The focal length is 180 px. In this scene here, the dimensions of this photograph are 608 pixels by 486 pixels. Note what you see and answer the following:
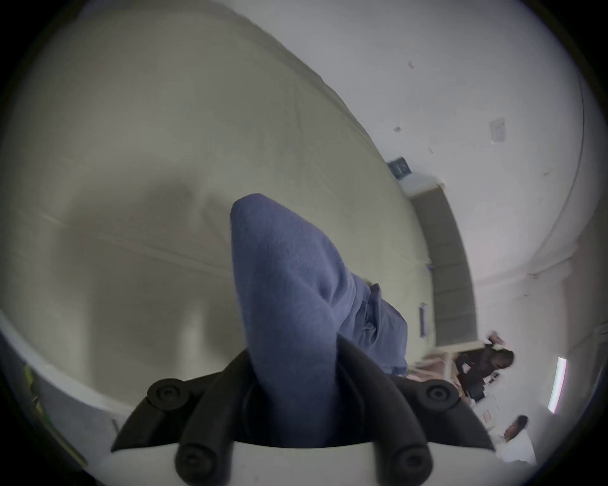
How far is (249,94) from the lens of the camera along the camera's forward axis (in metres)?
0.27

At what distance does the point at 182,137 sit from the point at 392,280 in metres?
0.57

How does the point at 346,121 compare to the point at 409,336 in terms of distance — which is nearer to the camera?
the point at 409,336

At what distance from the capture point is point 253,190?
0.22 m

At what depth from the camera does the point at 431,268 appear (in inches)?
37.87

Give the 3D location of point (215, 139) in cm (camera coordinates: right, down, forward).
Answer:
(-11.9, -14.0, 19.7)

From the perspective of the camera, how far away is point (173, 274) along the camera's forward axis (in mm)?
133

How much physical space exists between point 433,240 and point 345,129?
0.98 m

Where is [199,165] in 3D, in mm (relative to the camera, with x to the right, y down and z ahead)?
(-123, -92, 175)

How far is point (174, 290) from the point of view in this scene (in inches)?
5.13

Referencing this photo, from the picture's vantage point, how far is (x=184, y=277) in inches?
5.51

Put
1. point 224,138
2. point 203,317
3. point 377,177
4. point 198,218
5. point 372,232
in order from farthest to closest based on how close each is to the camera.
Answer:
1. point 377,177
2. point 372,232
3. point 224,138
4. point 198,218
5. point 203,317

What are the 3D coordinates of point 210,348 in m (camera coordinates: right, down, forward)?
(-0.088, 0.098, 0.136)

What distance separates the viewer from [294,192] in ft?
0.92

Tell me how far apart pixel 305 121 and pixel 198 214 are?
373 mm

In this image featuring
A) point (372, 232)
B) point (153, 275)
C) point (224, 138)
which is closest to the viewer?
point (153, 275)

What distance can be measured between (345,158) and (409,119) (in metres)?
0.78

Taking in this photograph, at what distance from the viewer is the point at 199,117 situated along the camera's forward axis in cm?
18.3

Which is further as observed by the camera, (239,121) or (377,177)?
(377,177)

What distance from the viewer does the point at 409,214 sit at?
98.7 cm

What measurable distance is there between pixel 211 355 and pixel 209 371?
0.055 feet

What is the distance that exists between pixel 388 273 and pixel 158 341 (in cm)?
51.7

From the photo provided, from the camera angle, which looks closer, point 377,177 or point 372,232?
point 372,232
